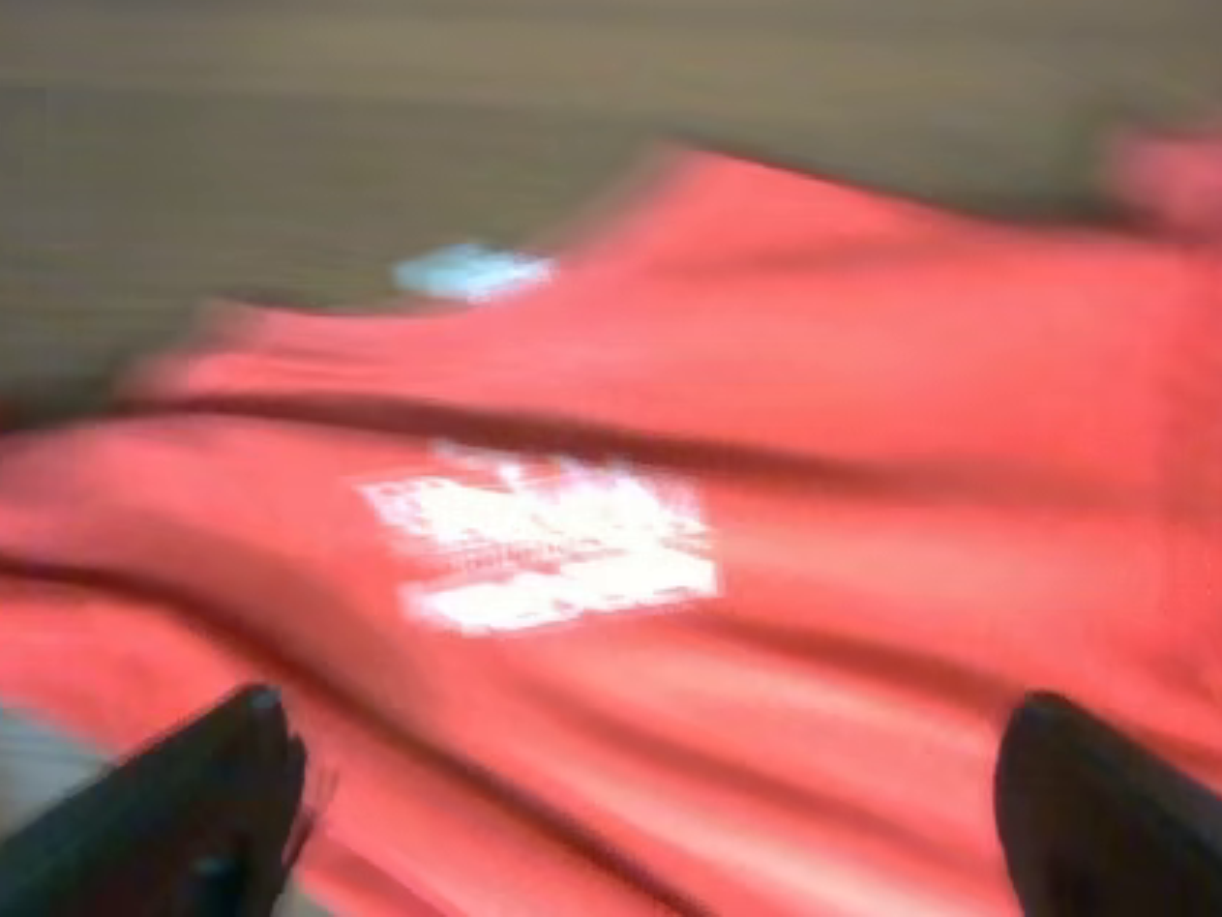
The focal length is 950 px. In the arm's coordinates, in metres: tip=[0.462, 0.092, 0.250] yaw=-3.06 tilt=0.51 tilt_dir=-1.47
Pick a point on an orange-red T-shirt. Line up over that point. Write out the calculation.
Orange-red T-shirt: pixel (683, 541)
Spot straight below the gripper: (657, 542)
Gap right in the picture ≈ 0.009 m
Gap up in the picture ≈ 0.001 m
Picture right, in the arm's axes = (cos(yaw), sin(yaw)) = (cos(-3.06), sin(-3.06)) = (-0.997, -0.082)
Picture up, in the arm's axes = (-sin(yaw), cos(yaw)) = (0.082, -0.997)
Move = gap right × picture right + gap up × picture up = 0.009 × (-0.997, -0.082) + 0.001 × (0.082, -0.997) = (-0.009, -0.002) m
Target = tip + move = (0.462, 0.092) + (-0.009, -0.002) = (0.453, 0.090) m
Length of the move = √((-0.009)² + (-0.002)²) = 0.009 m
Lined up before the move (within 0.02 m)? 0.009 < 0.02, so yes
